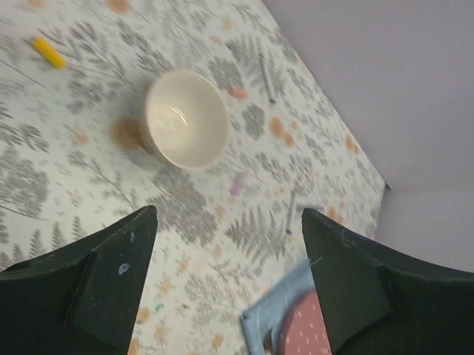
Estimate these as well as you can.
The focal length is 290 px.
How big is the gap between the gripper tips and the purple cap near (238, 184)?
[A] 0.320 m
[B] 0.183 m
[A] 0.320 m
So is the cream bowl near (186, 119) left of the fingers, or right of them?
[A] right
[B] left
[B] left
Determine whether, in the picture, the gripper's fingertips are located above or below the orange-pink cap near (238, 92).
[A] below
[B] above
[A] below
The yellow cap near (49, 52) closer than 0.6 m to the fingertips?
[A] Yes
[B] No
[A] Yes
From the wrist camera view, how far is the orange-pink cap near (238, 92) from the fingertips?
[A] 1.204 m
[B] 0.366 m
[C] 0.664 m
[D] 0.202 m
[B] 0.366 m
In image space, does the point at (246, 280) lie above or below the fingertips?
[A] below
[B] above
[A] below
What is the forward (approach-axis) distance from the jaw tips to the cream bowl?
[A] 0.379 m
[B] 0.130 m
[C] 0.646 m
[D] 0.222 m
[D] 0.222 m
